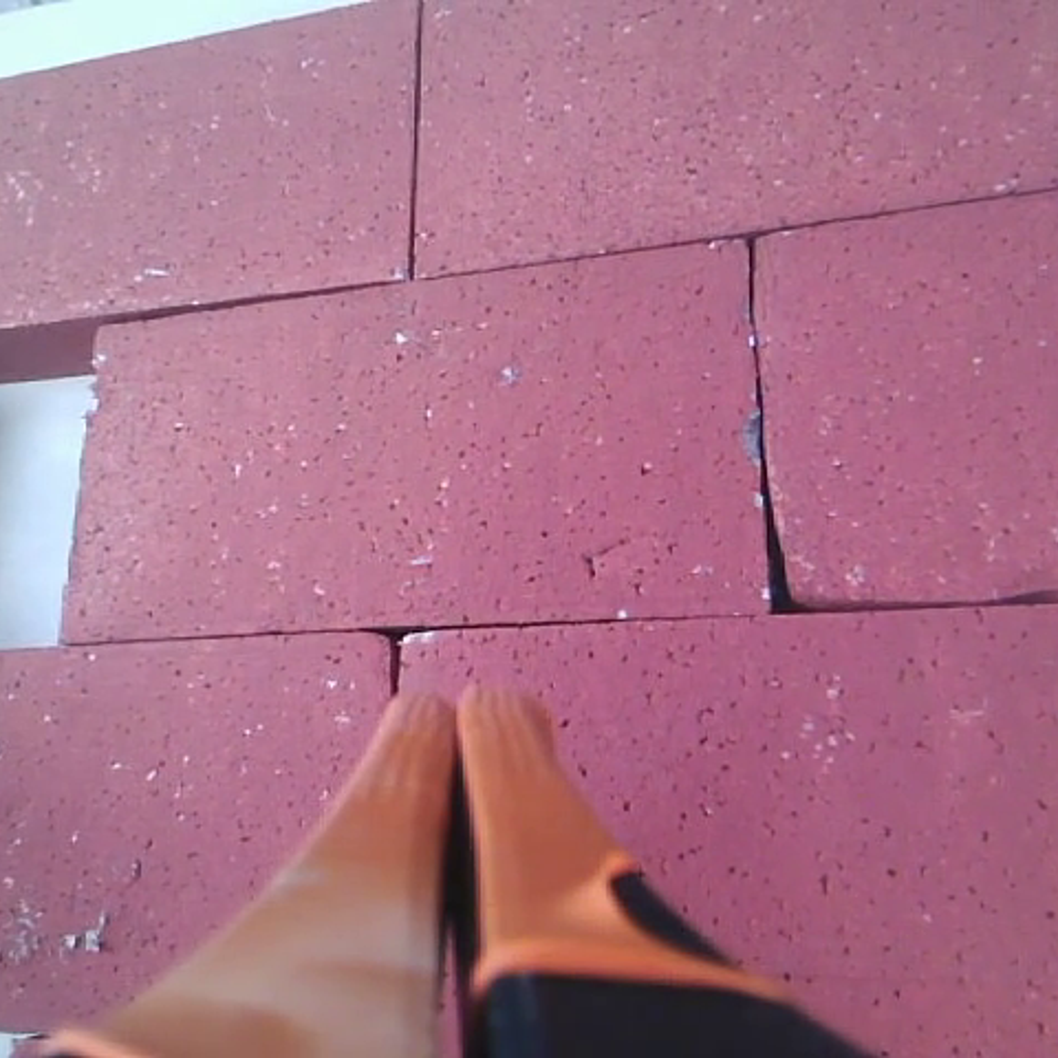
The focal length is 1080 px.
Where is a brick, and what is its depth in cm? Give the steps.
Location: (970, 358)
Edges: (965, 207), (977, 600)
Span in the image = √((977 - 965)² + (600 - 207)²) = 393 px
Actual span ≈ 11.5 cm
Distance from the camera = focal length × actual span / span in the image = 1080 × 11.5 / 393 = 31.6 cm
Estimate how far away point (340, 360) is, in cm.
37.3
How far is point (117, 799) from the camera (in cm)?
35.3
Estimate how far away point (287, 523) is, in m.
0.362
